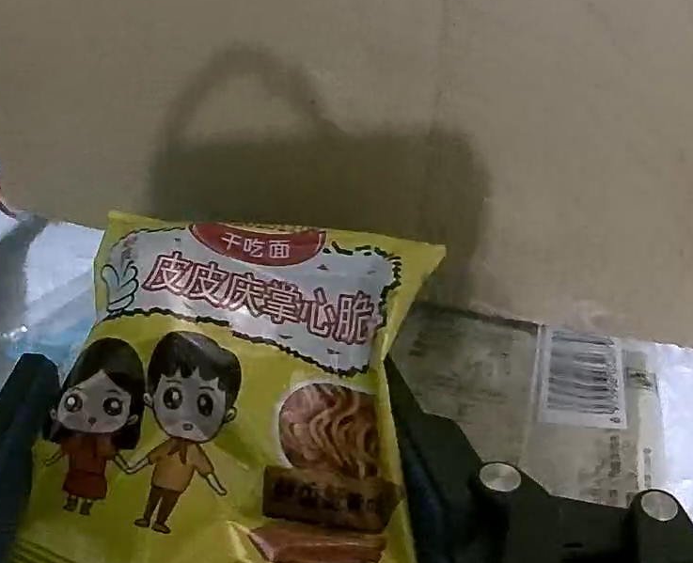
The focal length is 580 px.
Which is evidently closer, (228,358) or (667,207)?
(228,358)

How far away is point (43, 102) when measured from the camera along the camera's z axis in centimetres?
16.3

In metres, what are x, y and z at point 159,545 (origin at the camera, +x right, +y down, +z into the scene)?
(-0.027, 0.042, 0.081)

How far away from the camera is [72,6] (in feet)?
0.465

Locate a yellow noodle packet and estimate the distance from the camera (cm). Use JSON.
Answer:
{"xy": [229, 443], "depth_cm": 9.1}

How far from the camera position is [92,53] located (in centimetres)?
15.0

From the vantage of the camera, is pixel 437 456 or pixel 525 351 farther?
pixel 525 351

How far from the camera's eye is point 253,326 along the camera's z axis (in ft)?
0.331

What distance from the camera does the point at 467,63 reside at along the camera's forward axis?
13.2cm

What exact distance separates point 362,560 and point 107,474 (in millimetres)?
44

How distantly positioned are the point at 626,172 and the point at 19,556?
15.8cm

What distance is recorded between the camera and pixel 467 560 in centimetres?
7.4

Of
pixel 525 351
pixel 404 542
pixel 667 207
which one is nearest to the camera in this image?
pixel 404 542

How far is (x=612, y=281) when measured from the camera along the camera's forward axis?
0.511ft

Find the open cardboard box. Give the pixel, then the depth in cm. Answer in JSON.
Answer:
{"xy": [360, 84], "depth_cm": 14.0}

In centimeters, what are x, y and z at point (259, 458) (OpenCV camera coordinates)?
(-1.3, 2.9, 9.0)

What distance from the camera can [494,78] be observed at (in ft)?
0.435

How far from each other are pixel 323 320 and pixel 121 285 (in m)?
0.040
